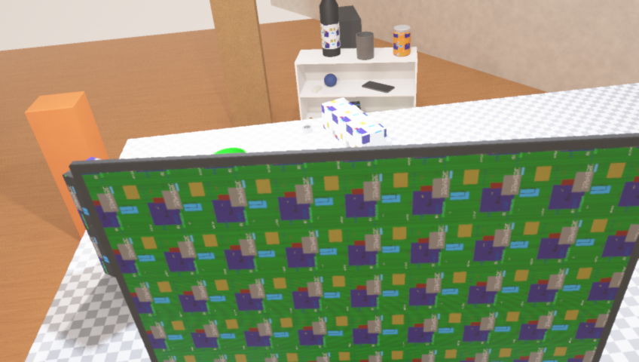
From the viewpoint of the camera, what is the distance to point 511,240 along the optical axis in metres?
0.466

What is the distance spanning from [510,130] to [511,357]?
0.793m

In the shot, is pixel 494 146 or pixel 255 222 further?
pixel 255 222

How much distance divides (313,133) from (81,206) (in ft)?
2.077

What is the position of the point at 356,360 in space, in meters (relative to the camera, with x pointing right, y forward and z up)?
(0.043, 0.573, -0.206)

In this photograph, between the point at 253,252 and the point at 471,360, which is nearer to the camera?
the point at 253,252

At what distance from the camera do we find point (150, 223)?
467mm

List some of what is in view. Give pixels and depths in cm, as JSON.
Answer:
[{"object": "box", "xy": [352, 124], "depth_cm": 117.6}]

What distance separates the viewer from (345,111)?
123.8 cm

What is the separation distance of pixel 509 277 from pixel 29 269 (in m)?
2.415

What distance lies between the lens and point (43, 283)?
2.238m

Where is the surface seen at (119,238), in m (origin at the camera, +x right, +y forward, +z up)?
(-0.192, 0.479, -0.055)

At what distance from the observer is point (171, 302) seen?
52.8 centimetres

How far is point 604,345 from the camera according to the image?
54.6 centimetres

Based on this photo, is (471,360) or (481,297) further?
(471,360)

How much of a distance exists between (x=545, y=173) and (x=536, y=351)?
9.54 inches

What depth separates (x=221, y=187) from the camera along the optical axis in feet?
1.449

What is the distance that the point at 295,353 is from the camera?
56.9 centimetres
